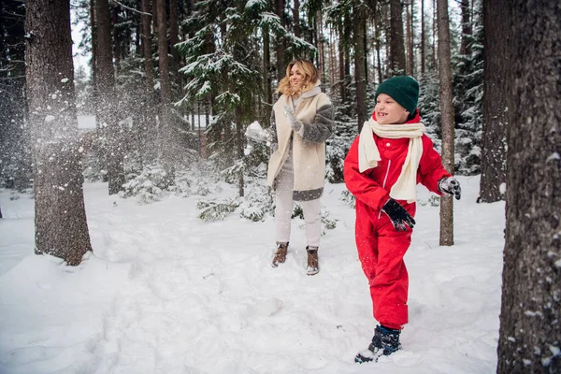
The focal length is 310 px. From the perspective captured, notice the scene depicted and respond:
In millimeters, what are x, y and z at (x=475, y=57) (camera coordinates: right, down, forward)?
(7617, -5060, 12289)

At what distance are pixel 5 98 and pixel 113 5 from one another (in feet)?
26.6

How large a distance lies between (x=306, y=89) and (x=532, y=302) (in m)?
2.81

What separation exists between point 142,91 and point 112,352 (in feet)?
48.8

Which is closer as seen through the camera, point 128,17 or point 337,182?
point 337,182

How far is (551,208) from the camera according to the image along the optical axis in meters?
1.33

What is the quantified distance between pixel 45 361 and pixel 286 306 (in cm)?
183

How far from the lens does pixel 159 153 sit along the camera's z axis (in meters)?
12.5

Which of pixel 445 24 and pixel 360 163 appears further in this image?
pixel 445 24

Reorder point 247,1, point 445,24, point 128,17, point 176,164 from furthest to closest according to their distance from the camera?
point 128,17
point 176,164
point 247,1
point 445,24

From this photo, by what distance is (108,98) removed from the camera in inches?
427

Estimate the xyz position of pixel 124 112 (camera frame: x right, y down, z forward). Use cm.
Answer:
(-650, -310, 1313)

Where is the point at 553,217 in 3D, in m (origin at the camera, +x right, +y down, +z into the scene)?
(1.15, 0.13, 1.32)

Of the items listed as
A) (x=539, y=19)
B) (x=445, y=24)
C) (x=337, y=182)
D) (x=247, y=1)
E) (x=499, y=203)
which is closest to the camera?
(x=539, y=19)

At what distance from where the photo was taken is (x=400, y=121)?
7.60 ft

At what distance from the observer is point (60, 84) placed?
342 cm

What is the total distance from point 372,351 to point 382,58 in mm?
32766

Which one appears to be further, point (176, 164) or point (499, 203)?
point (176, 164)

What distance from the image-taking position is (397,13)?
9852 millimetres

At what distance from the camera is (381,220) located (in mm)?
2260

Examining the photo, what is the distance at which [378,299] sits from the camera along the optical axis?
2.16 metres

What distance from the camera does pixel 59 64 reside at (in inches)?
134

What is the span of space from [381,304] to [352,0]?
7842mm
